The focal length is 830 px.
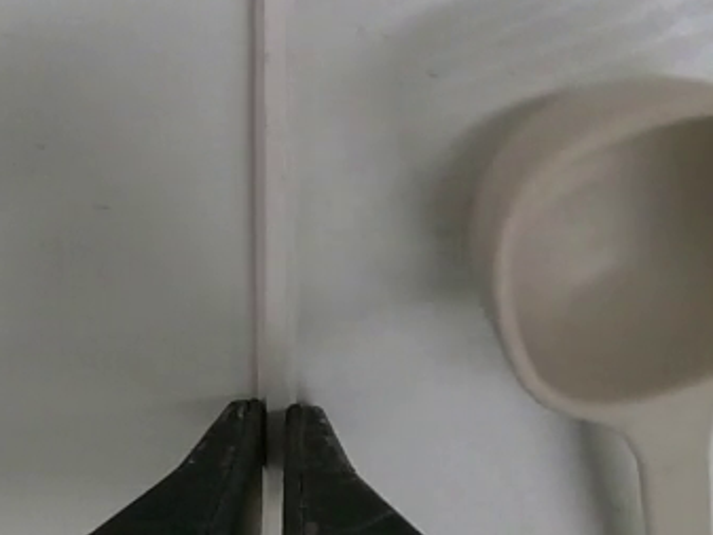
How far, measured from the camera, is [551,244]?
0.437 ft

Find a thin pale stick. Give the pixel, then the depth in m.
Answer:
[273,130], 0.129 m

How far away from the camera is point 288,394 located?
0.146 m

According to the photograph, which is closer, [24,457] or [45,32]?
[45,32]

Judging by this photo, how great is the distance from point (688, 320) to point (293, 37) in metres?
0.077

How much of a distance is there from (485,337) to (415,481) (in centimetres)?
3.2

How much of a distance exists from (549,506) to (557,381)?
4.5cm

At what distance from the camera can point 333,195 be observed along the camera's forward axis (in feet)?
0.440

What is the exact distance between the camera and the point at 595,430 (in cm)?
15.2

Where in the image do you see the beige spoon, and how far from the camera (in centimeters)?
(659, 256), 13.6 centimeters

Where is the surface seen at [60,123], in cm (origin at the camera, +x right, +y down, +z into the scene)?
(-4.6, -2.2, 12.8)

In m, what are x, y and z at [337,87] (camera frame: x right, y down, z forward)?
(-0.003, -0.027, 0.128)

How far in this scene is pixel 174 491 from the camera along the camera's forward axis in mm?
97

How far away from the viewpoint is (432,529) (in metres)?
0.159

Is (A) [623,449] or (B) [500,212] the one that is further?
(A) [623,449]

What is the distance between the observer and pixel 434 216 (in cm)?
13.6

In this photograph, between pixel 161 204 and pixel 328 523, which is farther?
pixel 161 204

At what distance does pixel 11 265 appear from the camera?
13.6cm
